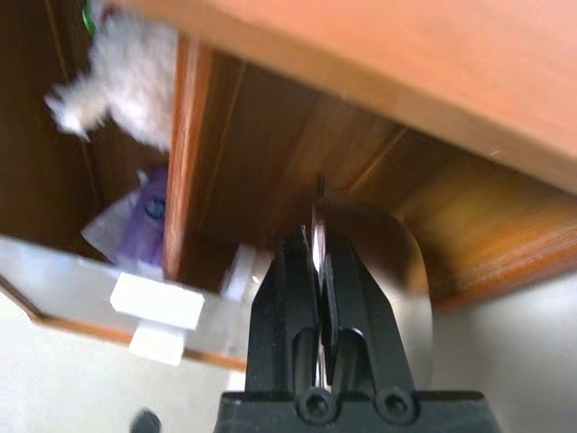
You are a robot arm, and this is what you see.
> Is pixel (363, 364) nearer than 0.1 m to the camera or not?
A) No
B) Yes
B)
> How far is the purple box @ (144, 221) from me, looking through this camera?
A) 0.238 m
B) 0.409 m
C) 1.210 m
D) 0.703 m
B)
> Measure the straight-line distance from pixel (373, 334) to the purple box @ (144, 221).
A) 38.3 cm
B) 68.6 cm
A)
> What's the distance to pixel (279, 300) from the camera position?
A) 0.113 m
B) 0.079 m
B)
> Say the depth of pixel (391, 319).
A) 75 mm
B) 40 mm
A)
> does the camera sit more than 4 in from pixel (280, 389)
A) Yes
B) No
B)
